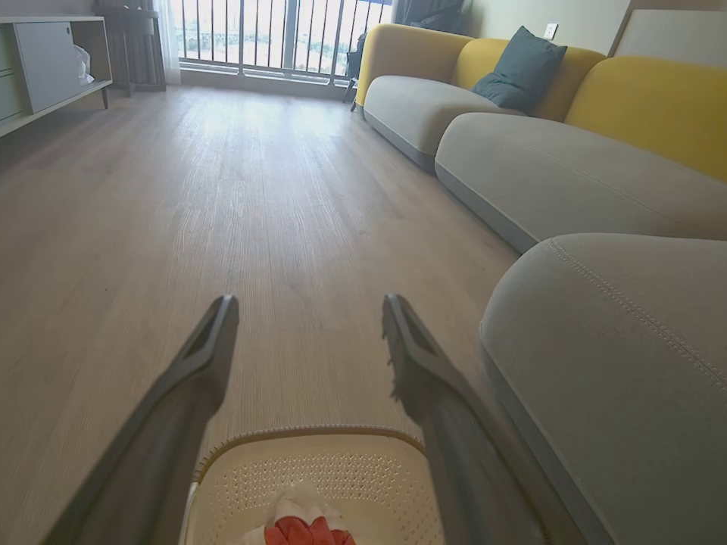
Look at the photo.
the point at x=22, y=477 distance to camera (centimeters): 46
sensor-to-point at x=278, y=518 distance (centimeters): 45
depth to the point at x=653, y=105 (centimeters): 137
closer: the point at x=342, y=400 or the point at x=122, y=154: point at x=342, y=400
